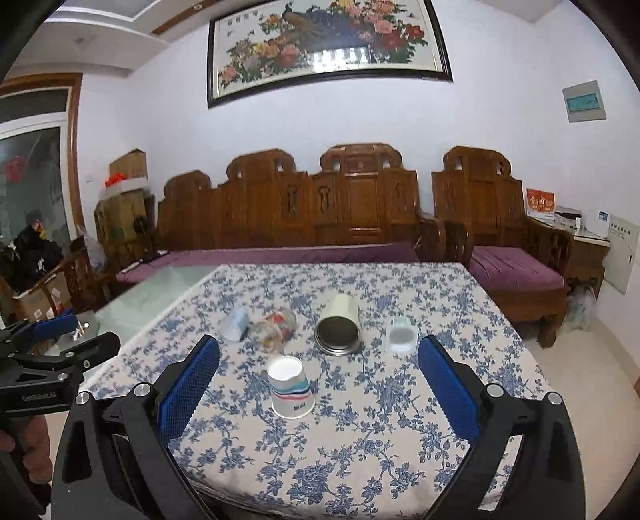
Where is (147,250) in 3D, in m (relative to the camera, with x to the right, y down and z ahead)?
(-1.461, -0.166, 1.735)

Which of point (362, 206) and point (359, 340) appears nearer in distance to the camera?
point (359, 340)

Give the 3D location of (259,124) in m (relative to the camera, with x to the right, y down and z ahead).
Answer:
(-0.426, -1.034, 1.502)

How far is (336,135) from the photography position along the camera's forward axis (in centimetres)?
144.2

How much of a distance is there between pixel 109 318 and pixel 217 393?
2.034 feet

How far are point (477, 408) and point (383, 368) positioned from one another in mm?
389

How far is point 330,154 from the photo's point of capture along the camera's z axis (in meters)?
1.465

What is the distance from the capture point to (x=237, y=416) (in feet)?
1.094

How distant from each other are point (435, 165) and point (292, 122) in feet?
3.264

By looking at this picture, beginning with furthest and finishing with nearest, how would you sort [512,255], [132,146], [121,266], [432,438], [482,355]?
[132,146], [121,266], [512,255], [482,355], [432,438]

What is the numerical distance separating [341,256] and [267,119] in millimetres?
1110

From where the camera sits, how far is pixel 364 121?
1370mm

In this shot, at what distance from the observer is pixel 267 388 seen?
39.4 centimetres

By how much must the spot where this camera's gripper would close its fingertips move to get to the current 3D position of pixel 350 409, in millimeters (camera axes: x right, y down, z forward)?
(49, 184, 211)

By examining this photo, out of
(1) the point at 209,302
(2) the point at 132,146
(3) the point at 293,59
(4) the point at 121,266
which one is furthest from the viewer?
(2) the point at 132,146

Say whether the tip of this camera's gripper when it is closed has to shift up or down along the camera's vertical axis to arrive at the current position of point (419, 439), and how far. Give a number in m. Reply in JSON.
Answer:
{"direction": "down", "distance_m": 0.204}

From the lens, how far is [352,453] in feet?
0.867

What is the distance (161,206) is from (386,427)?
2.288m

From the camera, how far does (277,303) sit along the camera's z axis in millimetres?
676

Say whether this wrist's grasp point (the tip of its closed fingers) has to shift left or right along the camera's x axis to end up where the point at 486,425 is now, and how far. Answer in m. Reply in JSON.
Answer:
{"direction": "right", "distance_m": 0.050}

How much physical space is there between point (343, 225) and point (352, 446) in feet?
4.481

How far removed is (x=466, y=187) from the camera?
51.75 inches

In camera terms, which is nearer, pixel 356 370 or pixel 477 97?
pixel 356 370

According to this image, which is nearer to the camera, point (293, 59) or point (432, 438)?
point (432, 438)

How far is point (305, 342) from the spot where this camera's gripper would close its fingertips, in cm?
40.4

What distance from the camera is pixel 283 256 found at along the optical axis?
1.419m

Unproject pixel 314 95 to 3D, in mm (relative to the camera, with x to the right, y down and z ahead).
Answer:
(-28, -1175, 1360)
